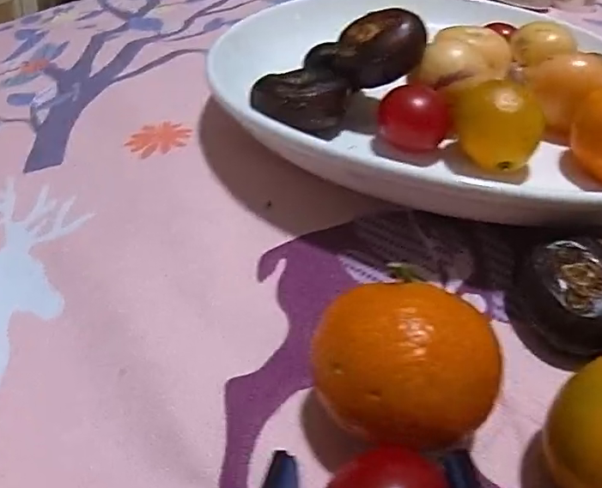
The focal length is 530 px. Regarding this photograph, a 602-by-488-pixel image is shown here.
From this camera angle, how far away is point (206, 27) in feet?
1.272

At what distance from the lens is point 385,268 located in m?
0.177

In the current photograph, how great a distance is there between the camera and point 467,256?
0.179 metres

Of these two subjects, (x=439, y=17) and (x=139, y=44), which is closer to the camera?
(x=439, y=17)

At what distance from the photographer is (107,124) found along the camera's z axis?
26.8 cm

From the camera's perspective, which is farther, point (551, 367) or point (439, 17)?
point (439, 17)

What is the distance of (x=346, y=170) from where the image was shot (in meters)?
0.169

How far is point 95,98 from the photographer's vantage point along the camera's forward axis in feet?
0.973

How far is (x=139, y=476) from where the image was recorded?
12.3cm

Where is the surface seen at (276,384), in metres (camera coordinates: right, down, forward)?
(-0.007, 0.039, 0.144)

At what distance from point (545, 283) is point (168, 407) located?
116 mm

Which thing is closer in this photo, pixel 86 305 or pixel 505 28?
pixel 86 305

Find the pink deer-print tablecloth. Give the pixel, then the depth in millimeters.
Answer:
[34,460], 125 millimeters

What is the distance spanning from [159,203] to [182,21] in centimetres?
27.2

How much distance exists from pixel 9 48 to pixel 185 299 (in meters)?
0.402

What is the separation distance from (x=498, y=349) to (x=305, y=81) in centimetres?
14.8

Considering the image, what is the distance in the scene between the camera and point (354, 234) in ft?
0.623

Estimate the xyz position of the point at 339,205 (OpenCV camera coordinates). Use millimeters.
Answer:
(15, -15, 202)
